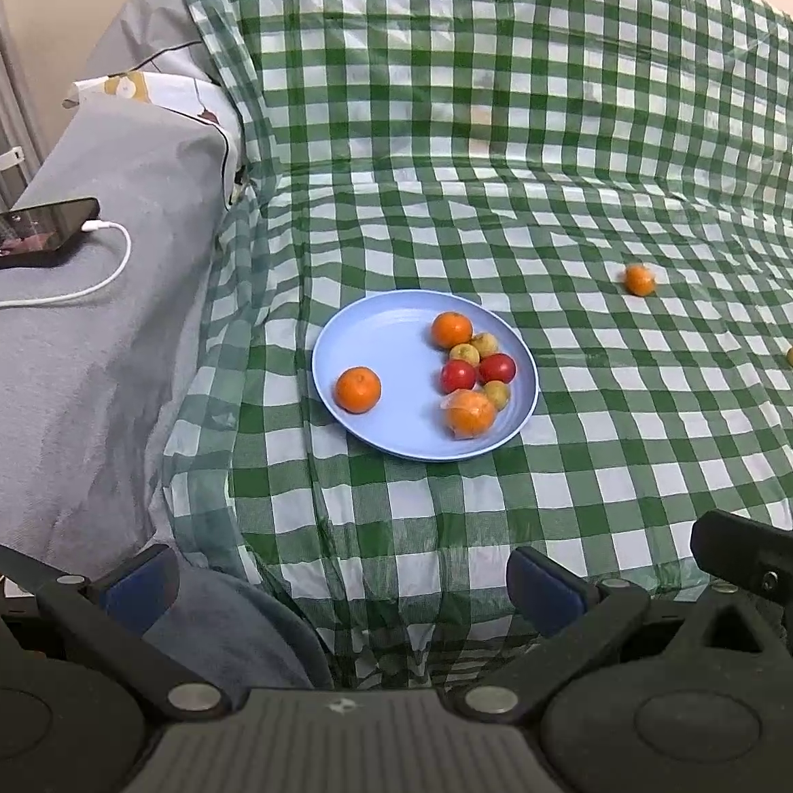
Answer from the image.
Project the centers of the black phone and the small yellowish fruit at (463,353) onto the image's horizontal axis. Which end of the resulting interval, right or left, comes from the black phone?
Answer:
left
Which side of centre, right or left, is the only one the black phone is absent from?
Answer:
right
